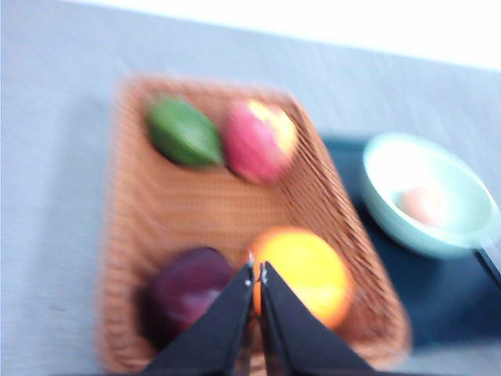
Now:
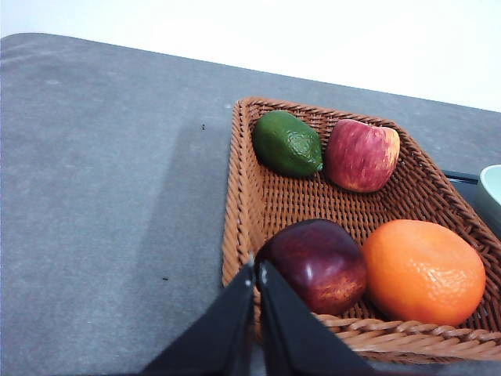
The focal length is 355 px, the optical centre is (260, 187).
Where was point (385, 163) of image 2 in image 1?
[281, 158]
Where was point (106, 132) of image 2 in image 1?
out of view
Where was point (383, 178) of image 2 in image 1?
[281, 170]
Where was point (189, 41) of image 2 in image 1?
out of view
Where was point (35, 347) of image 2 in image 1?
out of view
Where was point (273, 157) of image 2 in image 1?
[171, 151]
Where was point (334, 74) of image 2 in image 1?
[249, 19]
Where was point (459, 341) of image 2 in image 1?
hidden
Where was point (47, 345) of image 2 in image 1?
out of view
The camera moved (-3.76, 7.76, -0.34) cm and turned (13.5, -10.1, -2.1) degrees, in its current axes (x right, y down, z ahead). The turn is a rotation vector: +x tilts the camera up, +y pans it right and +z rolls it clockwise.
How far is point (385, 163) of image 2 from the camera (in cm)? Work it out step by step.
In image 1: (281, 158)
Lens distortion: small
Without the rotation = (281, 158) rotated by (-13.5, 10.1, 2.1) degrees = (345, 245)
Disparity in y = 245 - 163 = 82 px
Pixels from centre = 245 - 187 = 58 px
Depth = (focal length * move down - pixels from centre * move ahead) / disparity = (355 * 7.76 - 58 * (-0.34)) / 82 = (2754.8 - (-19.72)) / 82 = 2774.52 / 82 = 33.8 cm
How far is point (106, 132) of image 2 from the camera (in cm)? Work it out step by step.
In image 1: out of view, so can't triangulate
Estimated depth ~ 40.3 cm
